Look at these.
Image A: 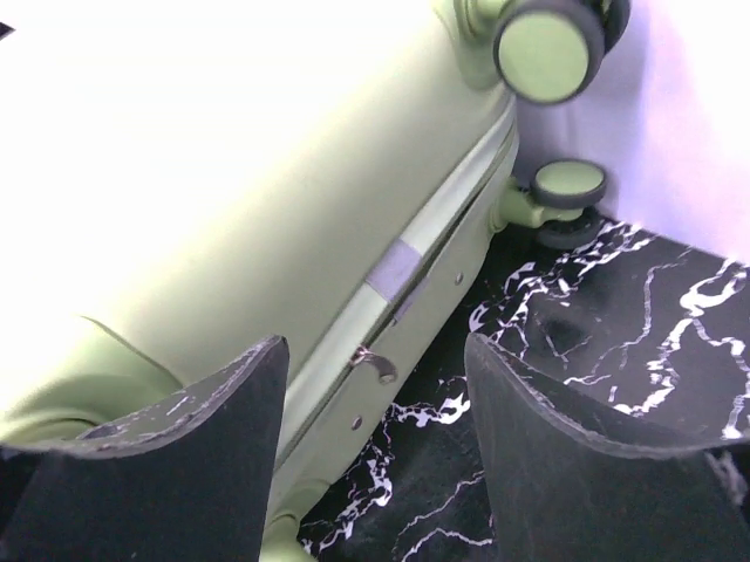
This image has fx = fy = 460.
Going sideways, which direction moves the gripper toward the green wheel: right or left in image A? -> right
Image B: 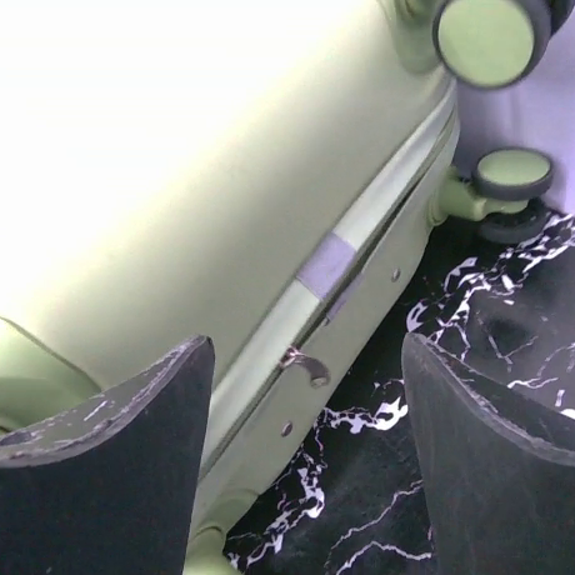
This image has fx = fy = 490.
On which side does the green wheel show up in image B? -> right
